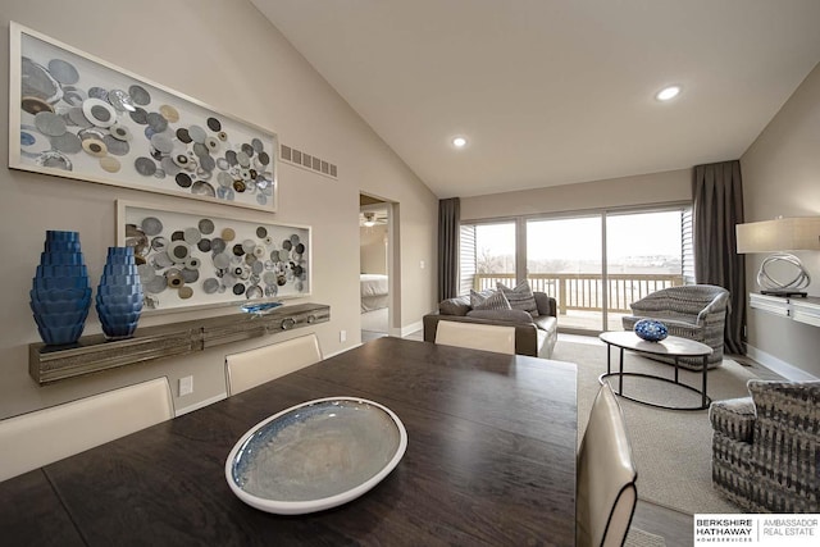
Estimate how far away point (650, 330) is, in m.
2.55
